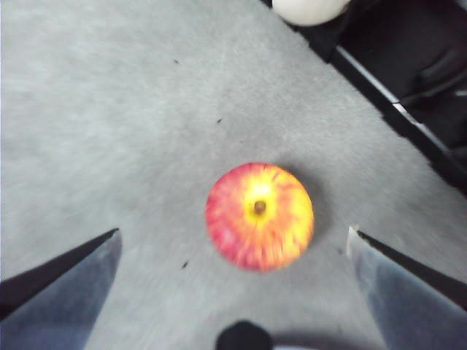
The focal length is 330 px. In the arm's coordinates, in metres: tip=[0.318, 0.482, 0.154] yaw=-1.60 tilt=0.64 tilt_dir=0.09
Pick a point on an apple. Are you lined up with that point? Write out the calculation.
Apple: at (260, 216)
Spot straight below the gripper: (247, 245)
Offset right in the image ≈ 0.008 m
Offset up in the image ≈ 0.017 m
Image right, in the arm's axes = (cos(yaw), sin(yaw)) = (cos(-1.60), sin(-1.60)) = (-0.029, -1.000)
Image up, in the arm's axes = (-sin(yaw), cos(yaw)) = (1.000, -0.029)
Move = offset right × image right + offset up × image up = 0.008 × (-0.029, -1.000) + 0.017 × (1.000, -0.029) = (0.017, -0.008) m
New position = tip + move = (0.318, 0.482) + (0.017, -0.008) = (0.335, 0.474) m
Length of the move = √(0.017² + (-0.008)²) = 0.019 m
Lined up (within 0.02 m)? 0.019 < 0.02, so yes
